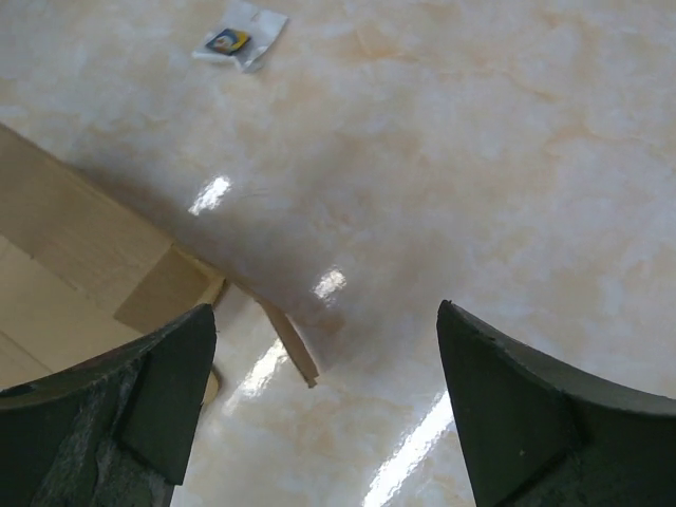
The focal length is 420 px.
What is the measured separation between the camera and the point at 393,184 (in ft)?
0.978

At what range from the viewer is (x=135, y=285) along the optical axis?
215mm

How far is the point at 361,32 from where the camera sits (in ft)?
1.023

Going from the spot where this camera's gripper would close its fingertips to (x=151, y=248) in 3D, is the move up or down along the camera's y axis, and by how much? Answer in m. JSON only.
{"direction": "up", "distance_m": 0.025}

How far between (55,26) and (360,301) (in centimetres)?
35.0

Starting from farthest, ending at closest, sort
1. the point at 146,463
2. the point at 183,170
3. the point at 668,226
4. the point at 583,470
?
1. the point at 183,170
2. the point at 668,226
3. the point at 146,463
4. the point at 583,470

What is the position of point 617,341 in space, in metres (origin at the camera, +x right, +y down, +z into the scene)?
(0.183, 0.055, 0.268)

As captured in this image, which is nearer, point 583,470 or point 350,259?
point 583,470

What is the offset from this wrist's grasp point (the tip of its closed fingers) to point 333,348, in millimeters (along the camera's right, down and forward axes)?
(0, 44, 145)

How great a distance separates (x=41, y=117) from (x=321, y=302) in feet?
0.938

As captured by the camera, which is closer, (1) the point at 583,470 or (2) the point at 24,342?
(1) the point at 583,470

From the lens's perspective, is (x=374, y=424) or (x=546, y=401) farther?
(x=374, y=424)

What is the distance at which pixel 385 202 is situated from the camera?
29.8cm

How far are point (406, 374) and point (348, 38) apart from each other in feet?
0.826

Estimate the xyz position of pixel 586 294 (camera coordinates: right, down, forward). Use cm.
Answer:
(16.6, 2.5, 27.3)

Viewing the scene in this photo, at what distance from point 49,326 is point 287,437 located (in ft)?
0.689

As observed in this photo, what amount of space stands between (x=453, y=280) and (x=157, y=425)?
0.226 m

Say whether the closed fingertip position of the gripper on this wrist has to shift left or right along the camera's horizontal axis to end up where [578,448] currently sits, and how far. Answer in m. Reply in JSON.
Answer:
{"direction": "right", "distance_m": 0.042}

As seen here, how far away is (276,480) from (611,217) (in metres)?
0.293

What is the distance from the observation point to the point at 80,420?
2.68 inches

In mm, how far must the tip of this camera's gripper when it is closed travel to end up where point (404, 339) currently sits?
151

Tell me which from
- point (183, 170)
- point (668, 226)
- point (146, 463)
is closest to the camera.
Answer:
point (146, 463)

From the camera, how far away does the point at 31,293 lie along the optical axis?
1.085ft

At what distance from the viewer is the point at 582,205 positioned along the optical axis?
0.278 metres

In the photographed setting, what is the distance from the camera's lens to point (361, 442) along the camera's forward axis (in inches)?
11.23

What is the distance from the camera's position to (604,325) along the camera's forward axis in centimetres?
27.0

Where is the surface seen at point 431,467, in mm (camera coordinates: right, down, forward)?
(63, 142, 277)
